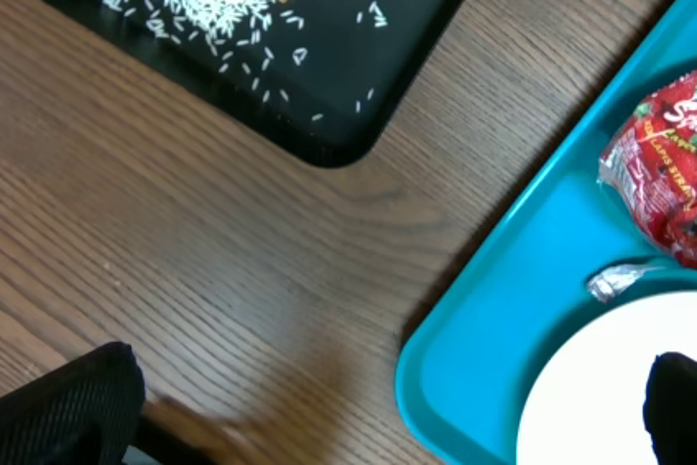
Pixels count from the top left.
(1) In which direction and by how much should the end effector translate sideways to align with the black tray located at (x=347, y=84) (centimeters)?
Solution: 2.5cm to the left
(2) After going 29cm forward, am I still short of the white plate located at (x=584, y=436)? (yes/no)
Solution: No
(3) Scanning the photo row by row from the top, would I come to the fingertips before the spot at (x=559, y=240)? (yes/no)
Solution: No
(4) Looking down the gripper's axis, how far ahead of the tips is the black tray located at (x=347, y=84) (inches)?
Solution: 8.3in
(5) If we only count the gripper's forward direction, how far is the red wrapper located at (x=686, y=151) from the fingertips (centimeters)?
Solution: 18.0cm
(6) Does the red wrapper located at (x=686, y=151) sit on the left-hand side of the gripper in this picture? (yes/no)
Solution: No
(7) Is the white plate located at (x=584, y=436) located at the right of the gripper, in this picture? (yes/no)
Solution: Yes
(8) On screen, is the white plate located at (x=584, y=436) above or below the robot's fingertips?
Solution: Below
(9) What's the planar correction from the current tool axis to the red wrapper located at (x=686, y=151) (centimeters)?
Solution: 14.9cm to the right; 3.2cm down
